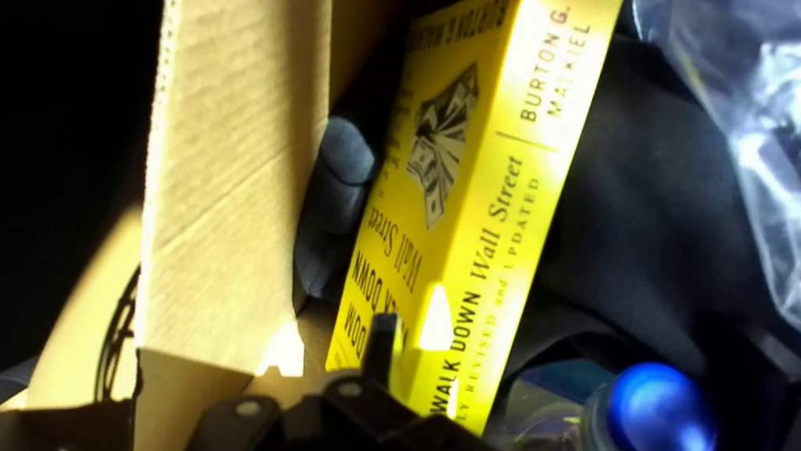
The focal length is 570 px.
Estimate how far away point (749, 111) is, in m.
0.155
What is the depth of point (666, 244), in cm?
16.4
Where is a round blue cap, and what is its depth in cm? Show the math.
Location: (658, 416)
Edges: (607, 406), (712, 413)
Span in pixels = sqrt((712 - 607)**2 + (413 - 406)**2) = 105 px
Physical span ~ 2.8 cm
Distance = focal length * physical span / span in pixels = 570 * 2.8 / 105 = 15.2 cm
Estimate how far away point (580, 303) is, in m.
0.178
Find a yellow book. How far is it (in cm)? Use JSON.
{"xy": [506, 55], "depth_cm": 17.0}
